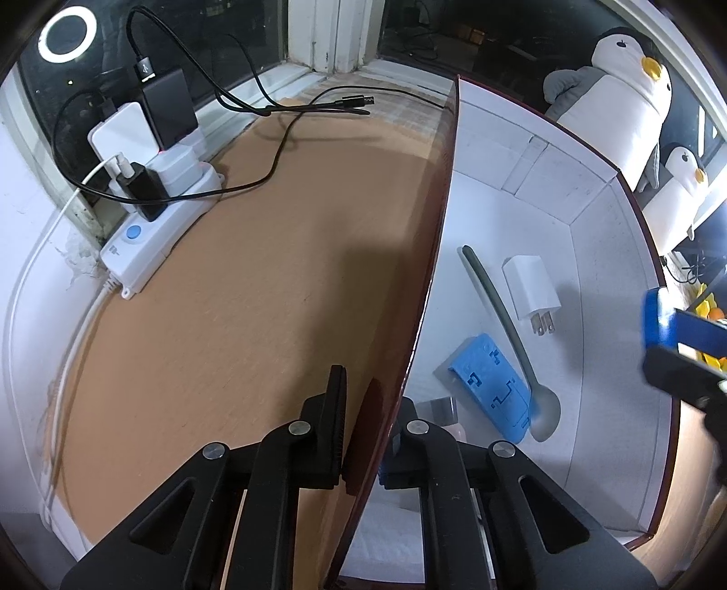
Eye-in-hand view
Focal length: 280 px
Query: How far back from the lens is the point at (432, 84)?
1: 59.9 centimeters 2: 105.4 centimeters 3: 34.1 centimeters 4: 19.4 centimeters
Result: 3
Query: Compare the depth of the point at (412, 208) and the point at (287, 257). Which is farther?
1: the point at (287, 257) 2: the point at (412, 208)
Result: 2
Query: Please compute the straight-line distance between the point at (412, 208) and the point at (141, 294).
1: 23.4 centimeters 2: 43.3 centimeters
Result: 1
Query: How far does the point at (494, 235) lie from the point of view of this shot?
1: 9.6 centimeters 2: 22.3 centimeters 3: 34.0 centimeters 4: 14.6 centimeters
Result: 2
